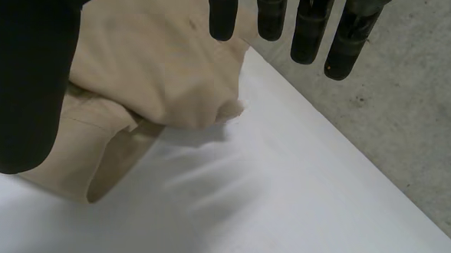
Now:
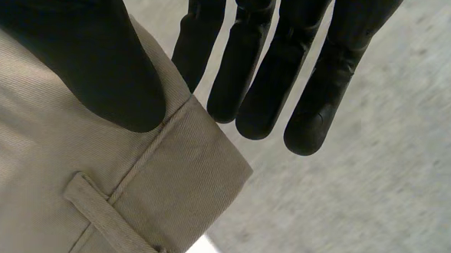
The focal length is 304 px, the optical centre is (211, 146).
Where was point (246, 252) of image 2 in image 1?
[363, 118]
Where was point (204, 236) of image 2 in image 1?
[313, 106]
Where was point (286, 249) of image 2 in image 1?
[413, 107]
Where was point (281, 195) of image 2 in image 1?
[409, 48]
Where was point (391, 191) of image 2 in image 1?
out of view
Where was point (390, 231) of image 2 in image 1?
out of view
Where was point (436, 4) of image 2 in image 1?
out of view
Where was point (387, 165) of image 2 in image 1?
out of view
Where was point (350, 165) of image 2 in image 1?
out of view
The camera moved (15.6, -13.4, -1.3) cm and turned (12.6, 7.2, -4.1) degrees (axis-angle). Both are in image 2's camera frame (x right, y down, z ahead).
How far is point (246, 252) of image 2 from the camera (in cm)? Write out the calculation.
Match in image 1: (363, 118)
Lens distortion: small
Without the rotation = (363, 118) rotated by (-12.6, -7.2, 4.1) degrees = (318, 194)
Parallax in x = 318 - 246 = 72 px
Pixels from centre = 318 - 211 = 107 px
Depth = (focal length × move right - pixels from centre × move ahead) / parallax = (304 × 15.6 - 107 × (-1.3)) / 72 = (4742.4 - (-139.1)) / 72 = 4881.5 / 72 = 67.8 cm
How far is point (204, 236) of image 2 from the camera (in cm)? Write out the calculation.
Match in image 1: (313, 106)
Lens distortion: small
Without the rotation = (313, 106) rotated by (-12.6, -7.2, 4.1) degrees = (272, 179)
Parallax in x = 272 - 204 = 68 px
Pixels from centre = 272 - 211 = 61 px
Depth = (focal length × move right - pixels from centre × move ahead) / parallax = (304 × 15.6 - 61 × (-1.3)) / 68 = (4742.4 - (-79.3)) / 68 = 4821.7 / 68 = 70.9 cm
